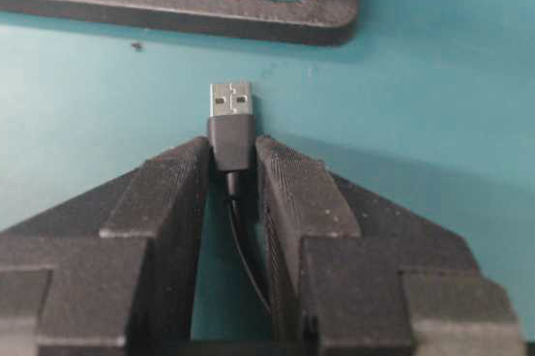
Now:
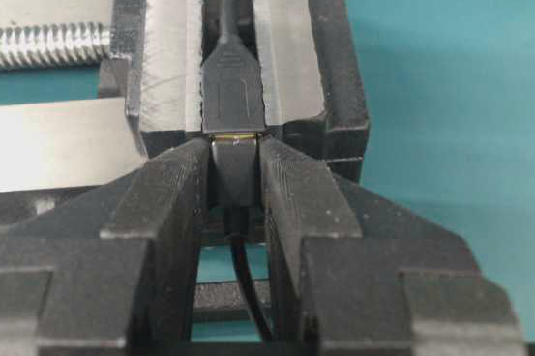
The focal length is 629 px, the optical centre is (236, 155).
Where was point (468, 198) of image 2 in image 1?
out of view
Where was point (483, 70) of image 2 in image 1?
out of view
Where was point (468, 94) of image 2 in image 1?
out of view
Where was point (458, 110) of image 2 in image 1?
out of view
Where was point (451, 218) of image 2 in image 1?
out of view
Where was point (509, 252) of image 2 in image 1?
out of view
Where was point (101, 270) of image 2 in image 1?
on the gripper
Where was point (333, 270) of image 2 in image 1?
on the gripper
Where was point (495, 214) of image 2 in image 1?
out of view
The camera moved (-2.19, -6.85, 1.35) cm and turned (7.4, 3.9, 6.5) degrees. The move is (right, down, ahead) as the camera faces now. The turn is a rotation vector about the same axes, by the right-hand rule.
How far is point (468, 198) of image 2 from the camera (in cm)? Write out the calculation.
In image 1: out of view, so can't triangulate
Depth ~ 22.7 cm
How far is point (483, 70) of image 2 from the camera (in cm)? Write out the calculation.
In image 1: out of view, so can't triangulate
Depth ~ 26.2 cm
